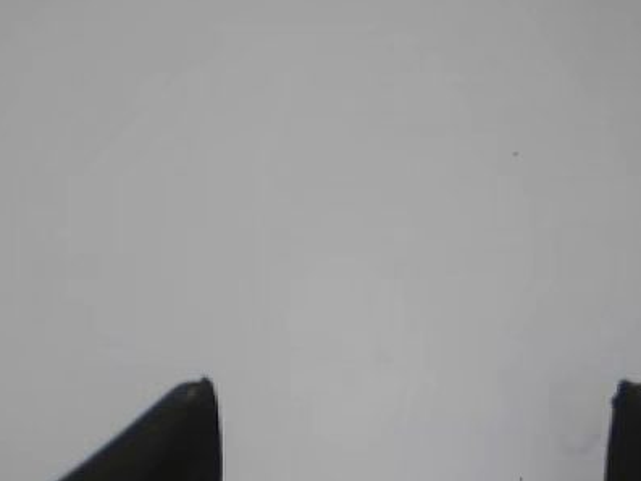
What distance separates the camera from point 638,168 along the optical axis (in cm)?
35.8

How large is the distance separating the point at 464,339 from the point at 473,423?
0.035m

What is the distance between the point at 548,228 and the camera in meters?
0.349

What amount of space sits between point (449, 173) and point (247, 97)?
10.7cm

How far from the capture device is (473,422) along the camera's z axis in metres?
0.314

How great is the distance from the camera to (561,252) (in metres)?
0.343

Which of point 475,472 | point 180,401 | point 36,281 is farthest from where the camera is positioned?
point 36,281

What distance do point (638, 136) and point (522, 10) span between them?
9.3 centimetres

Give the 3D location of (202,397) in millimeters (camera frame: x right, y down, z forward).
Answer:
(-16, 22, 112)

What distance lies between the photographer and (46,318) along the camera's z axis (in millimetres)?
351

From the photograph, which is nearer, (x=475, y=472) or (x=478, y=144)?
(x=475, y=472)

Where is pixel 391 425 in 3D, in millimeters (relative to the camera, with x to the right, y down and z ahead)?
(29, 74, 317)

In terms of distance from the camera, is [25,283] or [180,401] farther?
[25,283]

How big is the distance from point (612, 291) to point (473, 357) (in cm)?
6.8

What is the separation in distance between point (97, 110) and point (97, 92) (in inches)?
0.41

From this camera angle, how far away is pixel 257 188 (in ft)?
1.219

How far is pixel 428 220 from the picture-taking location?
1.169 ft

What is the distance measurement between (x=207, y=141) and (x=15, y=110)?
0.095m

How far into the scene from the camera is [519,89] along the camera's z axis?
15.11 inches

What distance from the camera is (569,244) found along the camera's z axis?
1.130ft

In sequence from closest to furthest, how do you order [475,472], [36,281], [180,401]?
[180,401], [475,472], [36,281]

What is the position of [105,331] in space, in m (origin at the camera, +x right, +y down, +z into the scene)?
(-0.090, 0.038, 0.346)

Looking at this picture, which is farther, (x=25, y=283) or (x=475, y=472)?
(x=25, y=283)
